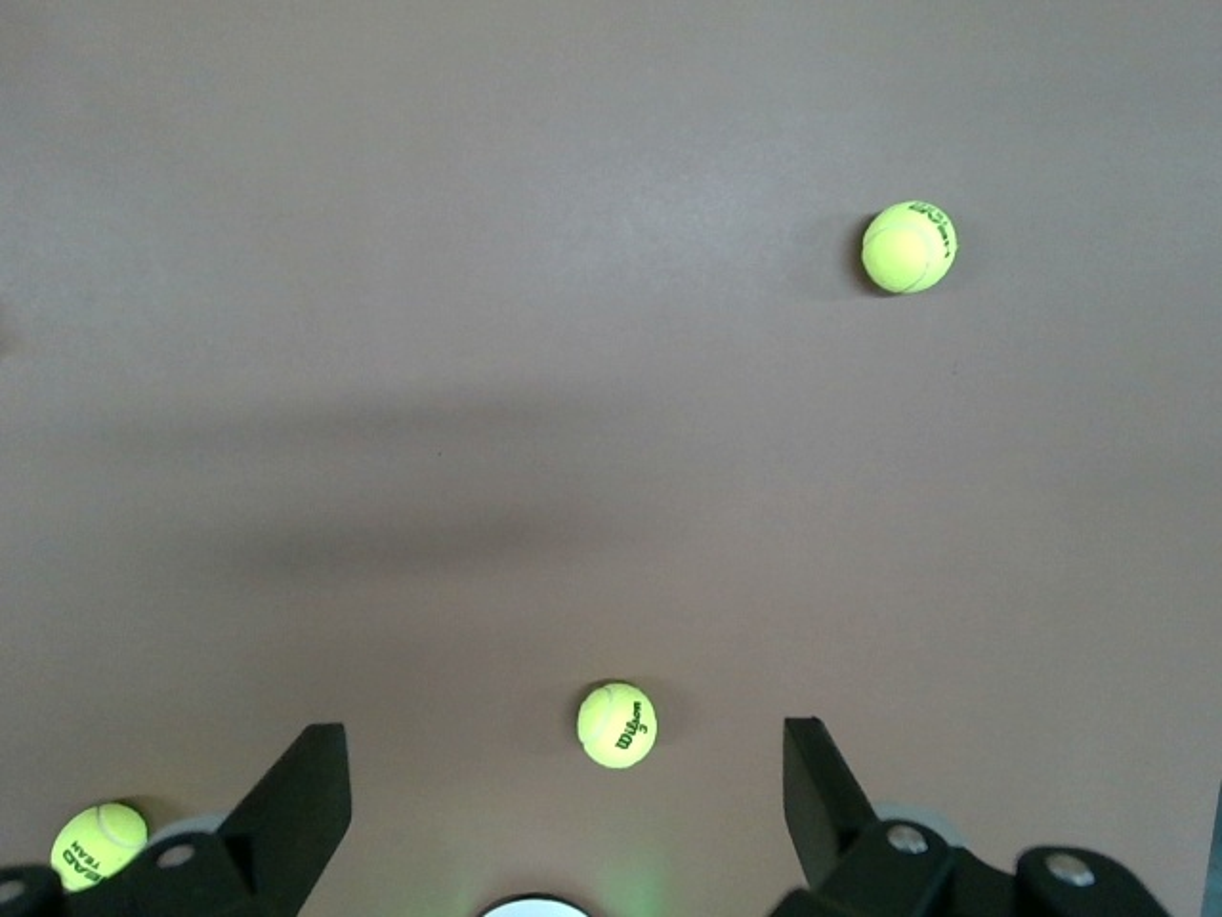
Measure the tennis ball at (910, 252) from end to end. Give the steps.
Physical size ≈ 6.6 cm
Endpoints: (895, 205), (923, 290)
Apparent size = √((923 − 895)² + (290 − 205)²) = 89 px
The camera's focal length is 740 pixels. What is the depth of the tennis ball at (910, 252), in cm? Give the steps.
Distance from the camera = focal length × physical size / apparent size = 740 × 6.6 / 89 = 54.9 cm
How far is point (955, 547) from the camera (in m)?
0.647
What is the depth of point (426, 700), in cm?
65.8
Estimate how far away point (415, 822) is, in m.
0.686
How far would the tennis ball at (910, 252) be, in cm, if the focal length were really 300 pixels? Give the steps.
Distance from the camera = focal length × physical size / apparent size = 300 × 6.6 / 89 = 22.2 cm
